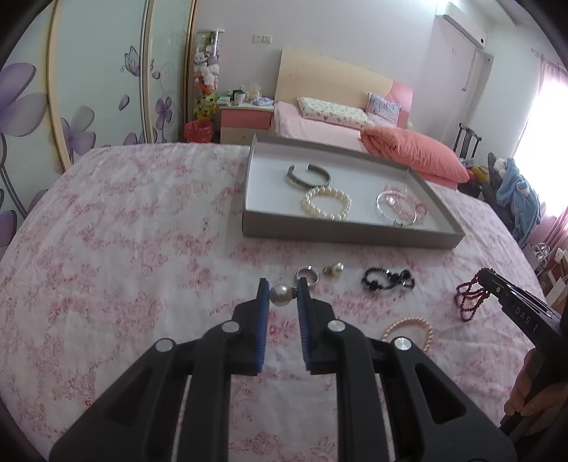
distance camera to pixel [402, 191]:
349mm.
pixel [341, 297] compared to pixel [429, 101], nearer:
Pixel [341, 297].
distant one of pixel [242, 95], pixel [198, 166]:
Pixel [242, 95].
pixel [121, 191] distance from lens:
242mm.
